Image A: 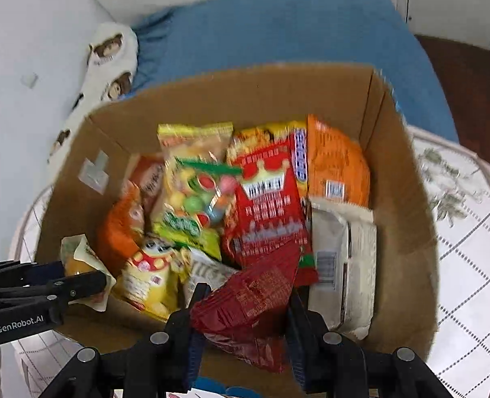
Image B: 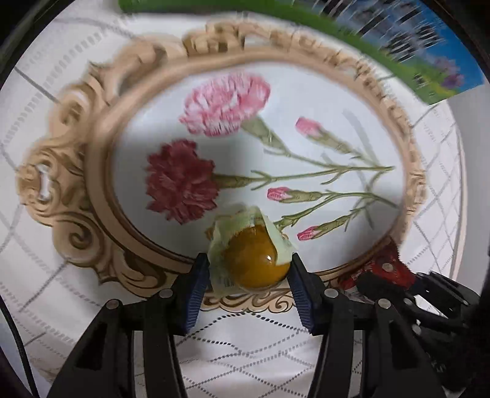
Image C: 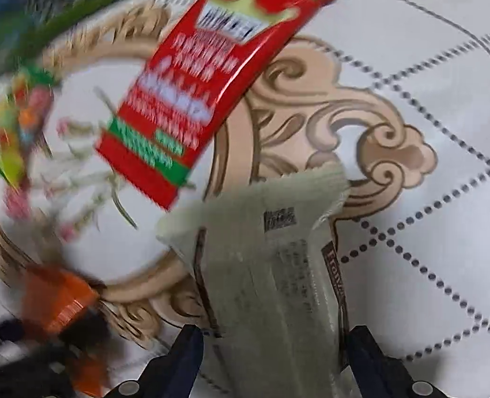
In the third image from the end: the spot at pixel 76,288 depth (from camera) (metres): 0.142
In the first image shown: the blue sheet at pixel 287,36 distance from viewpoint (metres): 0.769
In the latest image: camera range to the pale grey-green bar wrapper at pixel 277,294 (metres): 0.097
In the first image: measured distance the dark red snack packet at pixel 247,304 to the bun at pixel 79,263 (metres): 0.186
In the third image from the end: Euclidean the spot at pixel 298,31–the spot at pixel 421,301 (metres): 0.947
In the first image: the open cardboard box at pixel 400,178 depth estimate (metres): 0.159
